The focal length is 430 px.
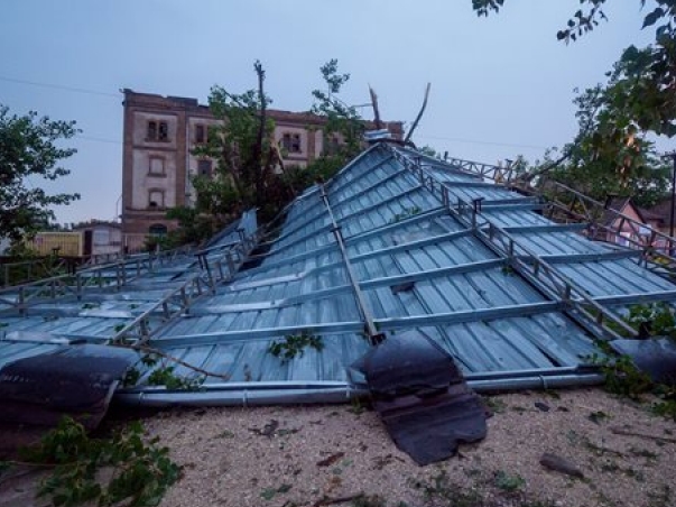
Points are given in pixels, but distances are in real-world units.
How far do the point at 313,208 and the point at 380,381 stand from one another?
1050 cm

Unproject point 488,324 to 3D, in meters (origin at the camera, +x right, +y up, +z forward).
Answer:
(2.07, -0.98, 5.86)

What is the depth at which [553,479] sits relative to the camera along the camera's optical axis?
125 inches

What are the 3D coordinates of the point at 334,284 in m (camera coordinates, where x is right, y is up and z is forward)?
(-0.06, -0.57, 7.98)

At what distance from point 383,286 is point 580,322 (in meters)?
3.00

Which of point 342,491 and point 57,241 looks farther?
point 57,241

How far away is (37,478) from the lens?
3513 mm

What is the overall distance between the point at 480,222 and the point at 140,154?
38622mm

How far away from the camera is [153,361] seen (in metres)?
5.61

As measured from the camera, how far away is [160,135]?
40334 mm

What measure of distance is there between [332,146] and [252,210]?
9036 mm

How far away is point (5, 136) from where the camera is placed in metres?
16.1

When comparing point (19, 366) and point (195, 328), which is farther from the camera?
point (195, 328)

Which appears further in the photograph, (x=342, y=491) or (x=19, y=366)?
(x=19, y=366)

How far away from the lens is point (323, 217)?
1257 centimetres

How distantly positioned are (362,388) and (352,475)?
1.16 meters

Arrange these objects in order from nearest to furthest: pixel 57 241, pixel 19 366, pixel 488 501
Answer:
pixel 488 501 → pixel 19 366 → pixel 57 241

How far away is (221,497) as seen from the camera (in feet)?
10.5

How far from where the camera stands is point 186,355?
5.89 metres

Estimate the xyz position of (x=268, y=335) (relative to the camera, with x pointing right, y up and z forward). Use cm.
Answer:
(-100, -118, 619)

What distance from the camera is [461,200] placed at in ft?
30.5

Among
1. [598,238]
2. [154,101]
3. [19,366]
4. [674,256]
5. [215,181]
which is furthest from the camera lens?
[154,101]

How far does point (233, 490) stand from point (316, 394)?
54.7 inches
